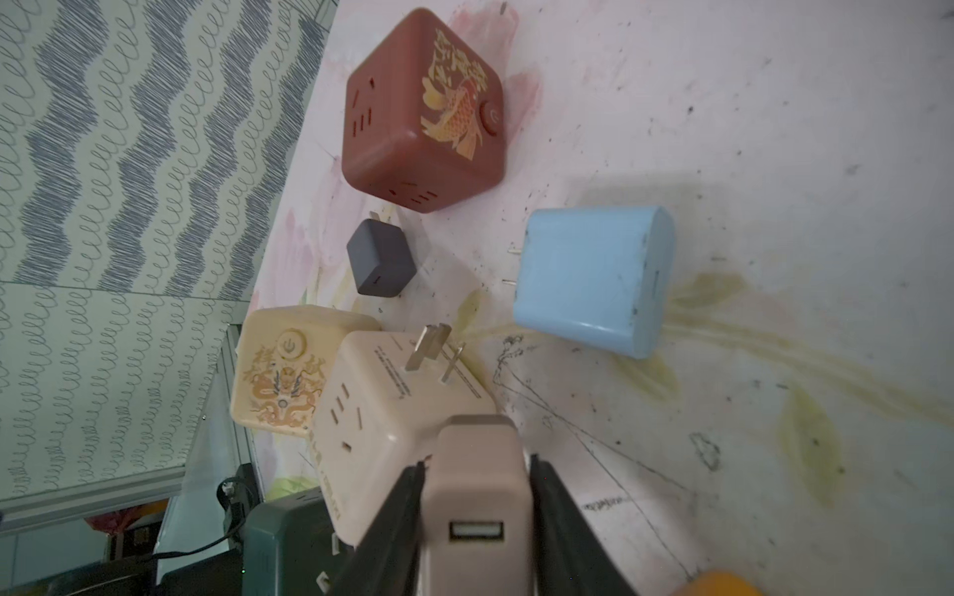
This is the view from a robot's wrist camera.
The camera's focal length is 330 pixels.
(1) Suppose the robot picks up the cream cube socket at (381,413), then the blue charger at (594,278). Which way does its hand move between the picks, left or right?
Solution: Right.
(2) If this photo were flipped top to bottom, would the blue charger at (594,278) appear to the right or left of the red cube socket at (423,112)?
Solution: Right.
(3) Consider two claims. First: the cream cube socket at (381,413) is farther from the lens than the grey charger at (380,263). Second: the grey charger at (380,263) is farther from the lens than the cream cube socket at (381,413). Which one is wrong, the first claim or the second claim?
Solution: The first claim.
